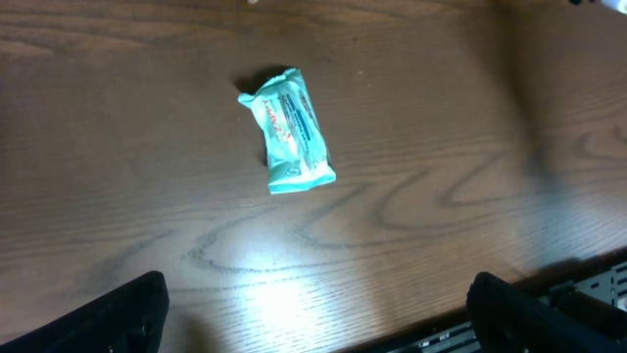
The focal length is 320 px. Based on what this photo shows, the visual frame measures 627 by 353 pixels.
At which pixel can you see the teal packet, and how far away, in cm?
(287,130), 30.4 cm

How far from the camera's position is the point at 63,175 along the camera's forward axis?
29.6cm

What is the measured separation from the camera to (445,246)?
417 mm

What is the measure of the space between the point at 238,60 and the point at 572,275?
0.564 m

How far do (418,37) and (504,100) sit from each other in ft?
0.484

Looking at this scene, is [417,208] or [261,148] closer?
[261,148]

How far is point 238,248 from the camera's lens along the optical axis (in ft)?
1.138

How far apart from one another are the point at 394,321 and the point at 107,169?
0.375 meters

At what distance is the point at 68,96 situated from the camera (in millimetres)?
290

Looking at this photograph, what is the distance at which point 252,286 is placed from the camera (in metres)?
0.356

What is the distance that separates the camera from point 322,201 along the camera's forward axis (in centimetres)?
36.6

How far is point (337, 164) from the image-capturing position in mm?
366

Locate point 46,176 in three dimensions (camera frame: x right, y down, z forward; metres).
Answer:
(-0.251, -0.001, 0.292)

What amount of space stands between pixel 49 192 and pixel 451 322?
0.484 m

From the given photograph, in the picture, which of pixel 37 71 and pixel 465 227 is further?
pixel 465 227

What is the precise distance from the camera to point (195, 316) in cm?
34.3

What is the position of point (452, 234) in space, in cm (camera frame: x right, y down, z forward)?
(17.9, 7.6, 41.8)

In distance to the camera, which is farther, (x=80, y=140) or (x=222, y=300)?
(x=222, y=300)

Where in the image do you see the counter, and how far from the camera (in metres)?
(471, 117), 0.406 metres
